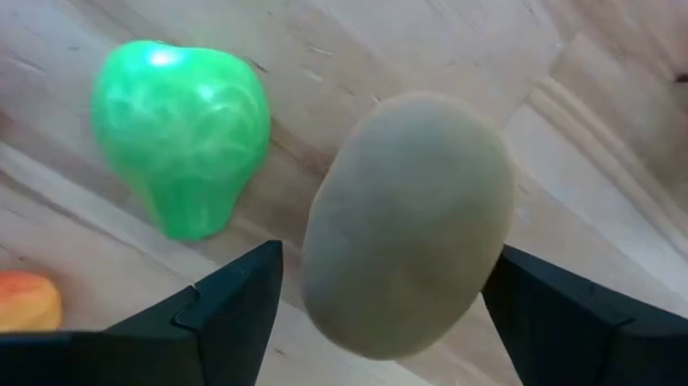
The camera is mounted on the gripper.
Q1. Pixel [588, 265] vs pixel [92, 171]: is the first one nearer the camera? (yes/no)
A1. No.

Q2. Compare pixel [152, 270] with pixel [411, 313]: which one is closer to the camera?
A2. pixel [411, 313]

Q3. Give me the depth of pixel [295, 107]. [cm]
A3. 11.2

